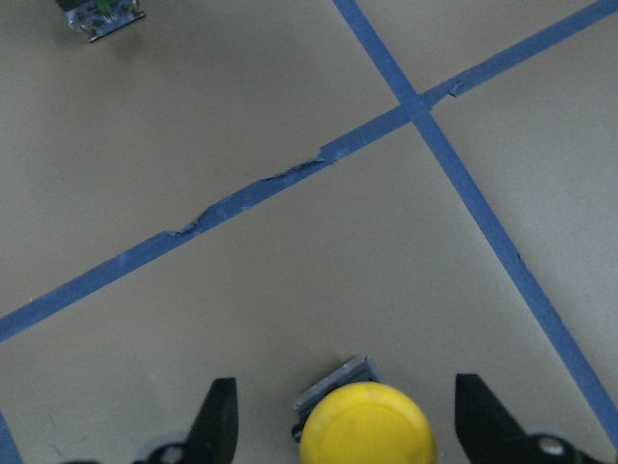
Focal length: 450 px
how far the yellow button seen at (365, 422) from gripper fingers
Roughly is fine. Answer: 1 inch
